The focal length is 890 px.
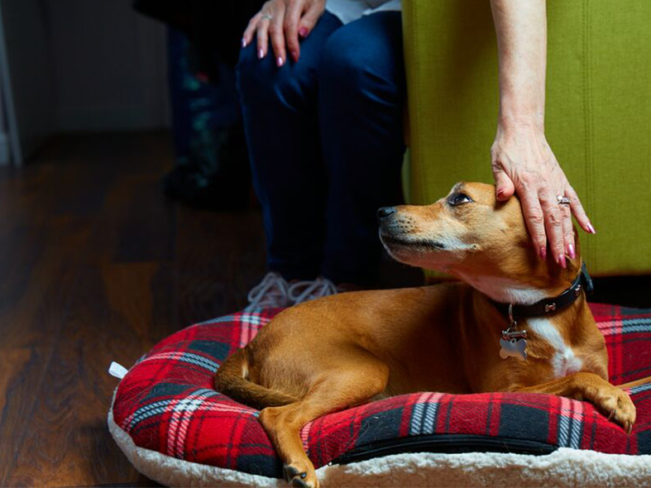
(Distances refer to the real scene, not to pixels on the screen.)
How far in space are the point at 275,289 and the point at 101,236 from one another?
117 cm

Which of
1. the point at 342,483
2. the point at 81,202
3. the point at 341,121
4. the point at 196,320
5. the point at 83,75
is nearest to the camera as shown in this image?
the point at 342,483

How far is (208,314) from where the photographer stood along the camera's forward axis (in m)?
2.27

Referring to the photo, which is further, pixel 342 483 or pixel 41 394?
pixel 41 394

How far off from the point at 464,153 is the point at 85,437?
89 centimetres

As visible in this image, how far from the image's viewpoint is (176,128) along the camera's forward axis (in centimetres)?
379

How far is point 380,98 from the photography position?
1807mm

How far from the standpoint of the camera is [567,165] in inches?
68.7

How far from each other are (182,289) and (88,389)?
0.66 meters

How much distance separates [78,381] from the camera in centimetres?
188

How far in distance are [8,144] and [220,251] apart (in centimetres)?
184

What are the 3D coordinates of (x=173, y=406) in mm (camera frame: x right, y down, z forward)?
(-239, 255, 1403)

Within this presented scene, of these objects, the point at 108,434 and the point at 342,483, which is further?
the point at 108,434

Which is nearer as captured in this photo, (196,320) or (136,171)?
(196,320)

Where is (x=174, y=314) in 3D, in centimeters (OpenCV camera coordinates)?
(-39, 18, 228)

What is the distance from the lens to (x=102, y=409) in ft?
5.73

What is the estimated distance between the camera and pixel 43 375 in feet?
6.29

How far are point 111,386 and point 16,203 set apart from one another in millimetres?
1817

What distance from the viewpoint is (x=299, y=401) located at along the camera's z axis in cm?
139

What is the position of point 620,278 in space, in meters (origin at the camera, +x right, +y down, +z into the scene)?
(0.79, 0.09, 2.37)

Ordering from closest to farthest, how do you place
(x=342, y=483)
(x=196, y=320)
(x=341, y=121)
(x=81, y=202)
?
(x=342, y=483) → (x=341, y=121) → (x=196, y=320) → (x=81, y=202)

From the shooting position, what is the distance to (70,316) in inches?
89.7

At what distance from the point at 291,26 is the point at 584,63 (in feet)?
2.03
